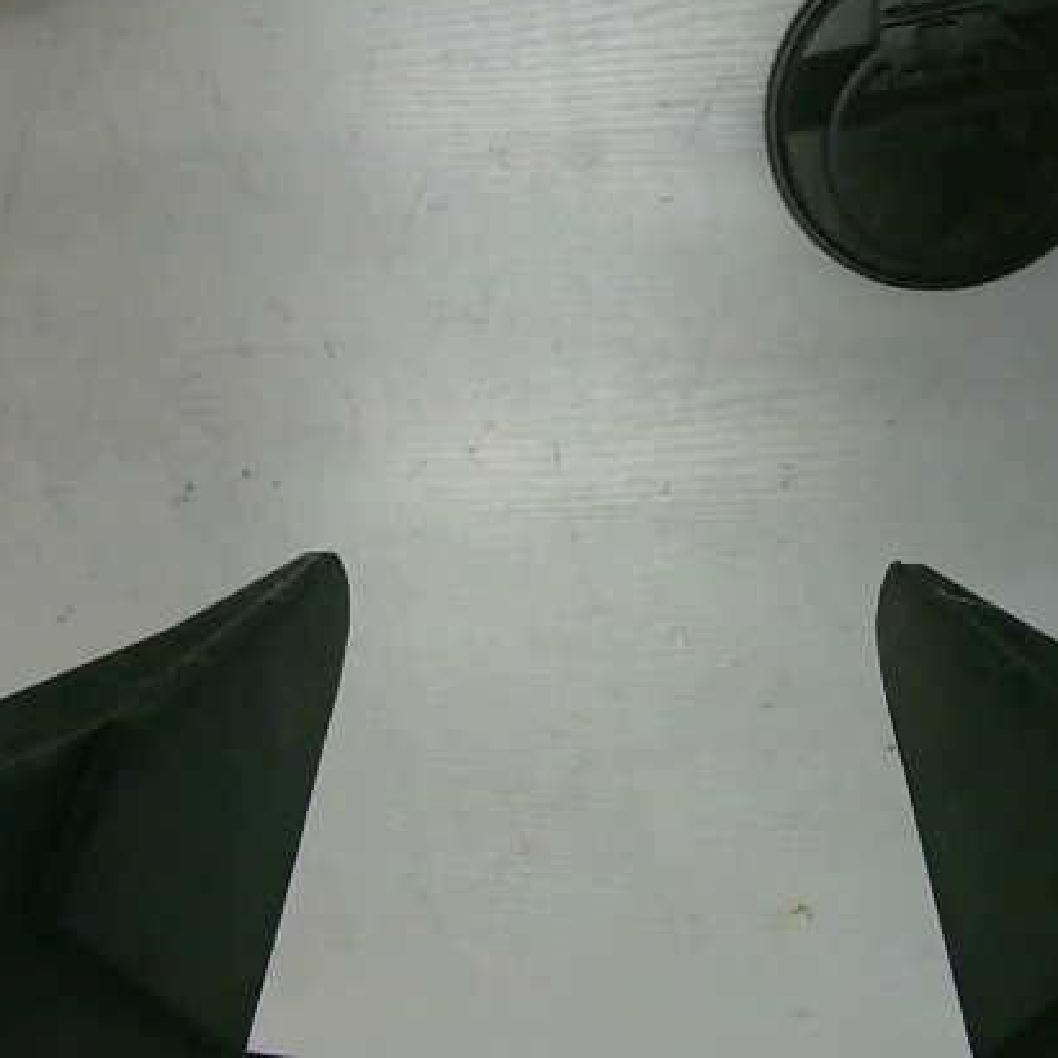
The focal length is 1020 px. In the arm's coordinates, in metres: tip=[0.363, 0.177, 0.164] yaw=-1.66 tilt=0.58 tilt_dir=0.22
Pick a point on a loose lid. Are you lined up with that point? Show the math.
Loose lid: pixel (951, 109)
Where the gripper would land: (720, 355)
Offset right in the image ≈ 0.057 m
Offset up in the image ≈ 0.069 m
Image right, in the arm's axes = (cos(yaw), sin(yaw)) = (cos(-1.66), sin(-1.66)) = (-0.089, -0.996)
Image up, in the arm's axes = (-sin(yaw), cos(yaw)) = (0.996, -0.089)
Move = offset right × image right + offset up × image up = 0.057 × (-0.089, -0.996) + 0.069 × (0.996, -0.089) = (0.064, -0.063) m
Goal = tip + move = (0.363, 0.177) + (0.064, -0.063) = (0.427, 0.114) m
Distance to move = √(0.064² + (-0.063)²) = 0.090 m
Lined up (within 0.02 m)? 0.090 ≥ 0.02, so no
